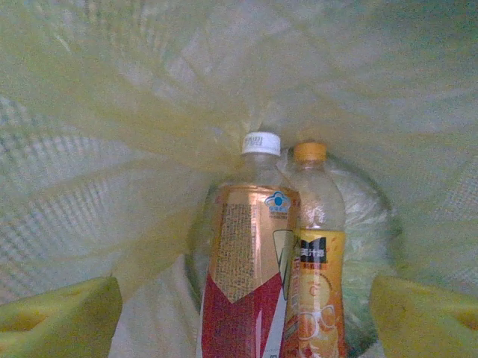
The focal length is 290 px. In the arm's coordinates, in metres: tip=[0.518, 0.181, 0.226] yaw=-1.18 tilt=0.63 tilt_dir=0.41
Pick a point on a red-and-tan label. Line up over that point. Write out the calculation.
Red-and-tan label: pixel (243, 277)
Going straight down, the gripper lands at: (246, 261)
Error right in the image: about -0.002 m
Error up in the image: about -0.009 m
Image right, in the arm's axes = (cos(yaw), sin(yaw)) = (cos(-1.18), sin(-1.18)) = (0.381, -0.925)
Image up, in the arm's axes = (-sin(yaw), cos(yaw)) = (0.925, 0.381)
Move = error right * image right + error up * image up = -0.002 * (0.381, -0.925) + (-0.009) * (0.925, 0.381) = (-0.009, -0.002) m
Goal = tip + move = (0.518, 0.181) + (-0.009, -0.002) = (0.509, 0.179) m
Length of the move = sqrt((-0.009)^2 + (-0.002)^2) = 0.009 m
Lined up before the move (within 0.02 m)? 0.009 < 0.02, so yes
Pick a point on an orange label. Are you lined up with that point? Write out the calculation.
Orange label: pixel (317, 284)
Going straight down, the gripper lands at: (246, 261)
Error right in the image: about 0.055 m
Error up in the image: about -0.023 m
Image right, in the arm's axes = (cos(yaw), sin(yaw)) = (cos(-1.18), sin(-1.18)) = (0.381, -0.925)
Image up, in the arm's axes = (-sin(yaw), cos(yaw)) = (0.925, 0.381)
Move = error right * image right + error up * image up = 0.055 * (0.381, -0.925) + (-0.023) * (0.925, 0.381) = (0.000, -0.060) m
Goal = tip + move = (0.518, 0.181) + (0.000, -0.060) = (0.518, 0.121) m
Length of the move = sqrt(0.000^2 + (-0.060)^2) = 0.060 m
Lined up (within 0.02 m)? 0.060 >= 0.02, so no
